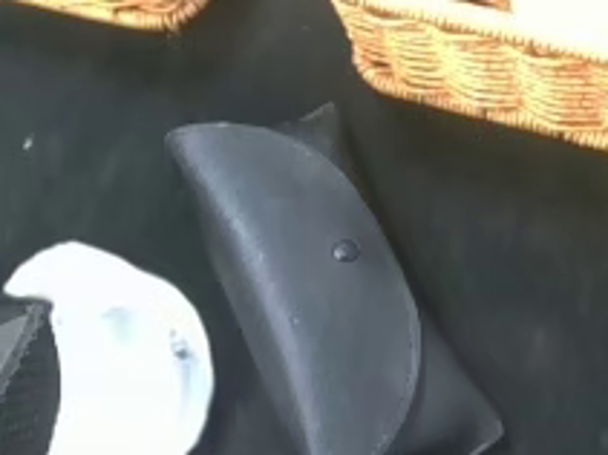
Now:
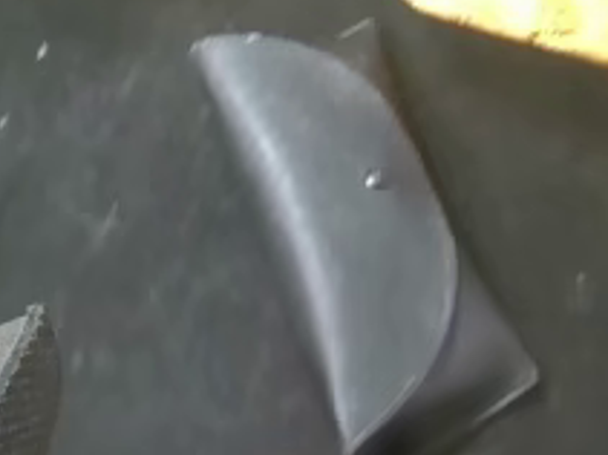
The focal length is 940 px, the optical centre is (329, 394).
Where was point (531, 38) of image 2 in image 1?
[482, 114]
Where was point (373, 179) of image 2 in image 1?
[340, 252]
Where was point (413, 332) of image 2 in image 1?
[383, 394]
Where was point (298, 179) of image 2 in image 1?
[269, 256]
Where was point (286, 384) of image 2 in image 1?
[268, 448]
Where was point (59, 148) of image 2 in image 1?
[45, 234]
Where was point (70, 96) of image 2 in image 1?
[54, 185]
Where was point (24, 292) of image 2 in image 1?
hidden
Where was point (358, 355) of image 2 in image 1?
[332, 418]
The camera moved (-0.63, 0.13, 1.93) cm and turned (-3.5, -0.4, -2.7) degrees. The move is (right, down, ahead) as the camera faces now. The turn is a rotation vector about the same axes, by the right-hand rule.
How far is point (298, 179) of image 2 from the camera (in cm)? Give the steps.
Same point in image 1: (269, 256)
Lens distortion: small
With the camera's turn undone = (269, 256) rotated by (3.5, 0.4, 2.7) degrees = (283, 194)
Shift in x = 283 - 298 = -15 px
Pixels from centre = 283 - 329 = -46 px
Depth = (focal length * move right - pixels from centre * move ahead) / shift = (940 * (-0.63) - (-46) * 1.93) / (-15) = (-592.2 - (-88.78)) / (-15) = -503.42 / (-15) = 33.6 cm
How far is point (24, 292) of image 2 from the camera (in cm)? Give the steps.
Same point in image 1: hidden, so can't triangulate
Estimated depth ~ 39.9 cm
